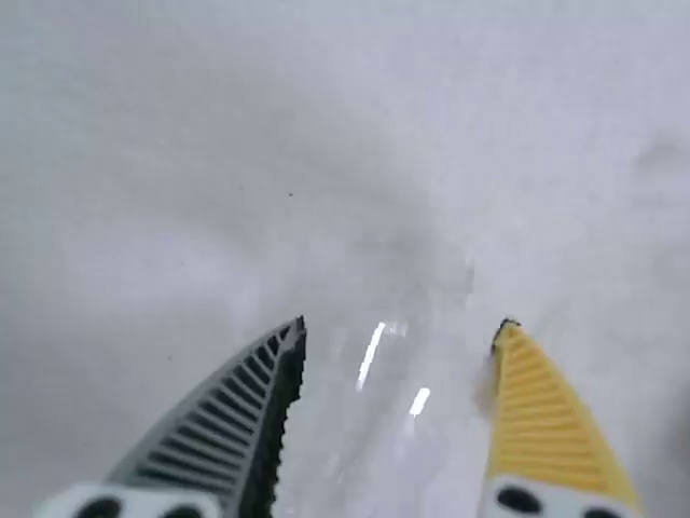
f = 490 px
camera range to point (332,251): 0.149 meters
point (113,152) distance from lens: 0.143 meters
dist point (332,251) to point (274,149): 0.035 meters
viewer distance to point (461,91): 0.139 meters
point (461,91) to point (88,363) straight line: 0.142 meters
distance point (169,166) to point (382,409): 0.101 meters
depth reading for point (382,409): 0.159 meters
